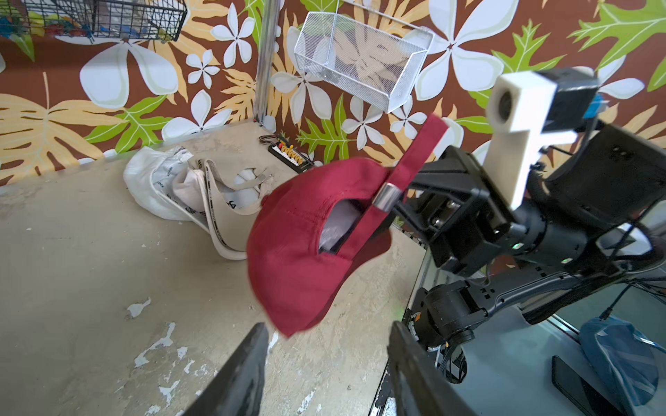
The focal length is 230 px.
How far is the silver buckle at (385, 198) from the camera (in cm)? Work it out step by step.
Actual span ≈ 2.1 cm
Opposite edges: (379, 209), (394, 185)
Span in the image = sqrt((394 - 379)^2 + (209 - 185)^2) = 28 px
Distance = focal length * actual span / span in the image = 230 * 2.1 / 28 = 17.2 cm
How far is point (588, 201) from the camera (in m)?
0.182
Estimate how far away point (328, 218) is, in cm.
19.5
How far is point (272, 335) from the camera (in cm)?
40.2
